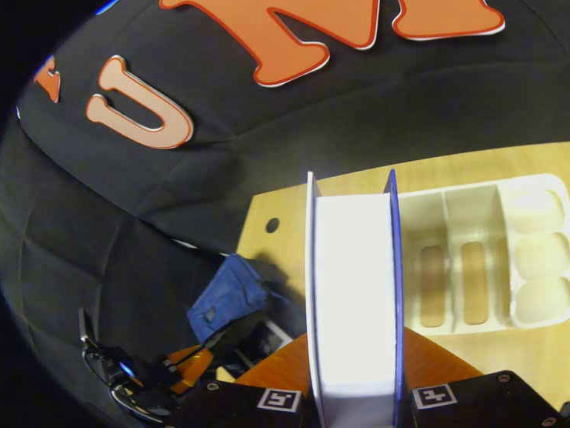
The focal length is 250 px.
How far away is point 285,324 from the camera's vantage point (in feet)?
1.684

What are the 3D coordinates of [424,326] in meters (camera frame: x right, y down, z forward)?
(0.243, 0.238, 0.358)

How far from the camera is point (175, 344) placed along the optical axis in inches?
40.42

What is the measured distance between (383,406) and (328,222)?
0.345ft

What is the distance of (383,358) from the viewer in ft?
0.278

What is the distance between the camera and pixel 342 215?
0.112 m

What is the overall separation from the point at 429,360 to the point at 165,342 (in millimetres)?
1305

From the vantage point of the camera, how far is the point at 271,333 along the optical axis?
1.644ft

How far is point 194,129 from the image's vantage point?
439 mm

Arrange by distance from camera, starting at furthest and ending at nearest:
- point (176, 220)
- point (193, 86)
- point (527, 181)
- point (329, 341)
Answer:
1. point (176, 220)
2. point (193, 86)
3. point (527, 181)
4. point (329, 341)

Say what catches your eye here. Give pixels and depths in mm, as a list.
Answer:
- white-covered illustrated book [355, 307]: 97 mm

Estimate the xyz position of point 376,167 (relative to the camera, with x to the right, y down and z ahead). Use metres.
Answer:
(0.224, -0.135, 0.578)

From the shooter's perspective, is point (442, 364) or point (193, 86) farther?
point (193, 86)

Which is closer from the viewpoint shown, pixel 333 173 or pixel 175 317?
pixel 333 173

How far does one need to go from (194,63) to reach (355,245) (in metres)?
0.348

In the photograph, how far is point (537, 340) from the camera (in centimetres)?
19.4

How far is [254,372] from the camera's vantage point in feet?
0.309

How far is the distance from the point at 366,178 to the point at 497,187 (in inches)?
14.43
